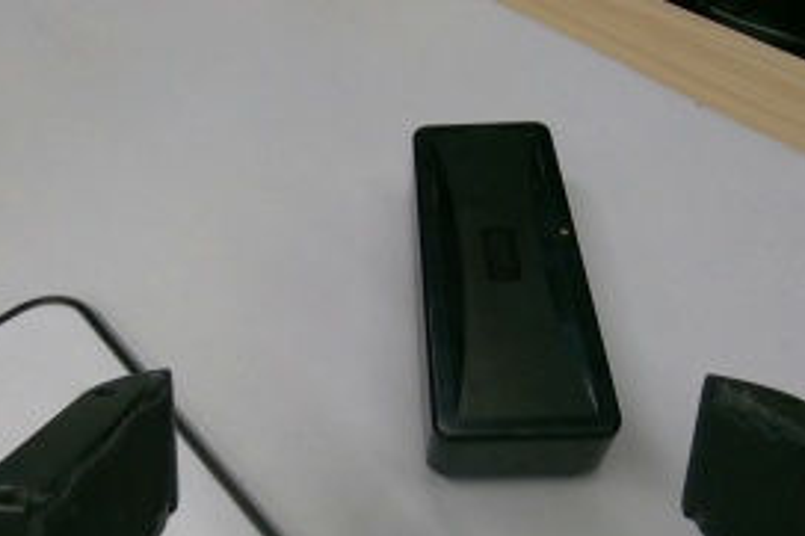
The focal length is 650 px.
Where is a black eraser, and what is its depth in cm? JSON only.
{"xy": [522, 419], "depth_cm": 16.7}
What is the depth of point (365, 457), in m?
0.189
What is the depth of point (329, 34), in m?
0.310
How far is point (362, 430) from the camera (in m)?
0.194
